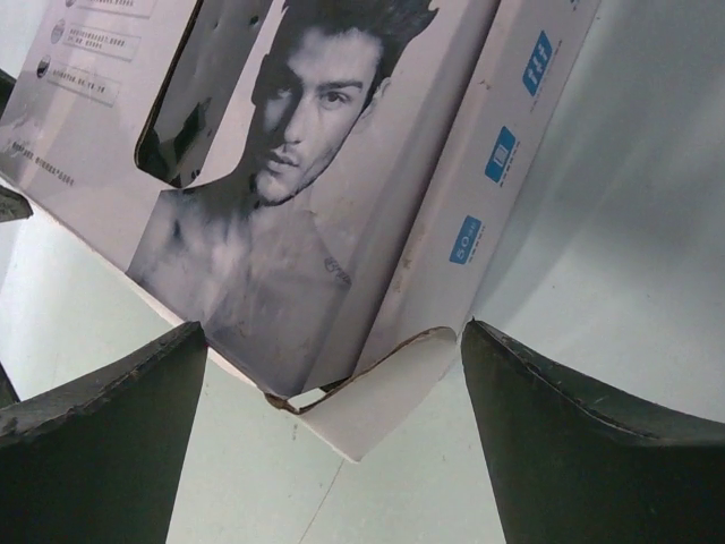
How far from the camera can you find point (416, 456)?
0.199m

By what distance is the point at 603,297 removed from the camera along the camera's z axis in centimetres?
16.7

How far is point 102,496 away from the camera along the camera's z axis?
80 millimetres

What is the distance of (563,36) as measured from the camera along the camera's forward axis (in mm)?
162

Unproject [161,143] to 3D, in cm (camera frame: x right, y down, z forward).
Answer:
(-7.6, -4.9, 18.0)

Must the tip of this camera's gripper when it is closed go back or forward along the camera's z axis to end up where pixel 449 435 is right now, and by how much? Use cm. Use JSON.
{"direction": "forward", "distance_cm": 4.3}

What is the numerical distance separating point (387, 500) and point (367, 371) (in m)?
0.098

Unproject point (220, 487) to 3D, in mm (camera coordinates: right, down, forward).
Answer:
(-78, 118, 260)

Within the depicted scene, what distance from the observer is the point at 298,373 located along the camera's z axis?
0.425ft

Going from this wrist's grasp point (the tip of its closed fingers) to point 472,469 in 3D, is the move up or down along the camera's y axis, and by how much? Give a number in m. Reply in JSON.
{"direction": "down", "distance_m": 0.057}

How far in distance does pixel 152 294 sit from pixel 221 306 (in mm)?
34

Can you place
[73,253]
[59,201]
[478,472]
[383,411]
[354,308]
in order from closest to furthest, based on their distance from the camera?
[354,308]
[383,411]
[478,472]
[59,201]
[73,253]

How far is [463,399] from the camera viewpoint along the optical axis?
0.190 m

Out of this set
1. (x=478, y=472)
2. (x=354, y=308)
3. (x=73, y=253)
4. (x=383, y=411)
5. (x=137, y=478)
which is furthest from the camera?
(x=73, y=253)

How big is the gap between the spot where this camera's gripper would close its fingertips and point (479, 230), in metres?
0.059

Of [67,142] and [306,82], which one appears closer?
[306,82]

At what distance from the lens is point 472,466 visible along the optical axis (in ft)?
0.610

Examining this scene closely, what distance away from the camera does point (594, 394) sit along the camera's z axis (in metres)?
0.090

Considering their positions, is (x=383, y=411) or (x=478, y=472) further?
(x=478, y=472)

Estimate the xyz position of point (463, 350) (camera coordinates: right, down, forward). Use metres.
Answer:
(0.030, 0.024, 0.149)

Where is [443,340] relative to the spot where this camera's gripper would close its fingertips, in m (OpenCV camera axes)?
(0.034, 0.003, 0.003)

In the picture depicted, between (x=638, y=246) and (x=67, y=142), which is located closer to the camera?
(x=638, y=246)

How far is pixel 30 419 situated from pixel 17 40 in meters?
0.574

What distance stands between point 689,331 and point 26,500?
0.171 metres

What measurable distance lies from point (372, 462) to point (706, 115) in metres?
0.175

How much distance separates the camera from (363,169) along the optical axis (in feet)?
0.430

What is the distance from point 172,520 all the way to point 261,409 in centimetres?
10.2
